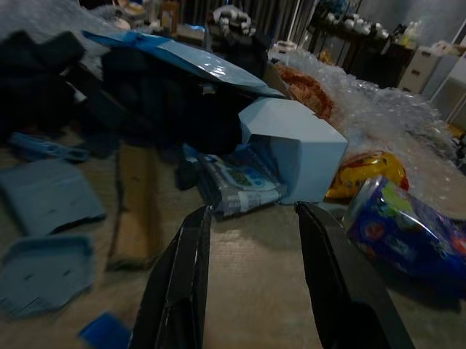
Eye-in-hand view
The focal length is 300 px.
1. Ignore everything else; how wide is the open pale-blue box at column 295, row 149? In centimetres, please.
Around 6.5 centimetres
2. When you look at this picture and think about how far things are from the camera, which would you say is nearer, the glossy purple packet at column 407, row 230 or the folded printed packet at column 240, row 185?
The glossy purple packet
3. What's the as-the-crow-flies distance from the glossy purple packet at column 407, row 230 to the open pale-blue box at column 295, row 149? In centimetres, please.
Around 9.7 centimetres
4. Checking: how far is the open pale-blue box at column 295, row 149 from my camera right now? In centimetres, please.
Around 24.0 centimetres
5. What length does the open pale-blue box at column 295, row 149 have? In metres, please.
Around 0.107 metres
